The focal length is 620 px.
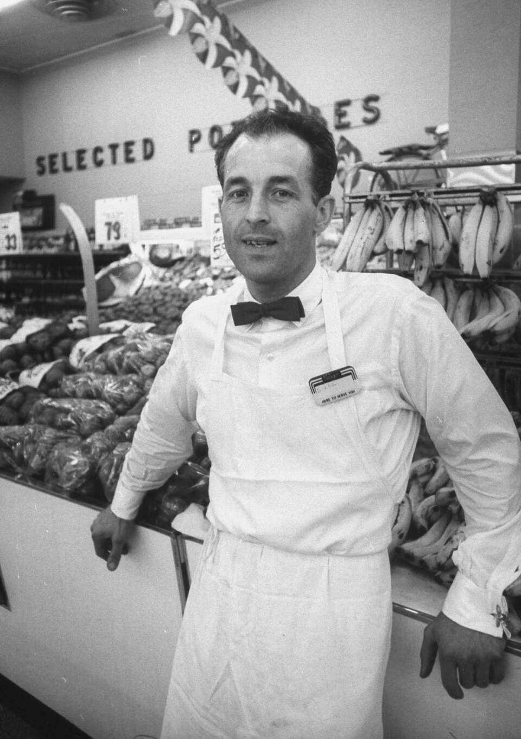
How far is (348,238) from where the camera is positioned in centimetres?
248

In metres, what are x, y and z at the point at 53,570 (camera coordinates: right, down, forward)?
(-0.75, 0.73, 2.25)

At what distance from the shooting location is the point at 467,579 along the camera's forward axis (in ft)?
4.06

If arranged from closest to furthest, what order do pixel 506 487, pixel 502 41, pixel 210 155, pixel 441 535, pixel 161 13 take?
pixel 506 487, pixel 441 535, pixel 502 41, pixel 161 13, pixel 210 155

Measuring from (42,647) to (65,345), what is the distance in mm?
1925

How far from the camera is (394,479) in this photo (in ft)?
4.31

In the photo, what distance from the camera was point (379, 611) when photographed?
1301mm

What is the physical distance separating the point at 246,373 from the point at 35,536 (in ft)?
4.40

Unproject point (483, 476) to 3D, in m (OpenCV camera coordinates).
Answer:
(0.44, 0.21, 1.22)

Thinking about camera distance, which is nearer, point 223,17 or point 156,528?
point 156,528

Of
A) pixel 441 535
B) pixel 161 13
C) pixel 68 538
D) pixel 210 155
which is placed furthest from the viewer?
pixel 210 155

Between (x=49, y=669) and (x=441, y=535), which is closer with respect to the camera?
(x=441, y=535)

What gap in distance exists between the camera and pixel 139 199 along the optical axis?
9938mm

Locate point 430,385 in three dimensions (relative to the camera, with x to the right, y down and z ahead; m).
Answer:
(0.34, 0.03, 1.25)

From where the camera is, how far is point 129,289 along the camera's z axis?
6.30 meters

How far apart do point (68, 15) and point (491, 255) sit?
6816 mm

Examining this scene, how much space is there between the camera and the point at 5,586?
251cm

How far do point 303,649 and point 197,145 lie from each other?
8982mm

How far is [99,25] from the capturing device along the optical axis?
918 centimetres

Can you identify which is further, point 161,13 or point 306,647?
point 161,13

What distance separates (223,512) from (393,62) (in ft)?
23.4

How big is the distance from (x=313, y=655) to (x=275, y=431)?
472 millimetres

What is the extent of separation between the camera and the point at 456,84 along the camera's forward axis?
3176mm
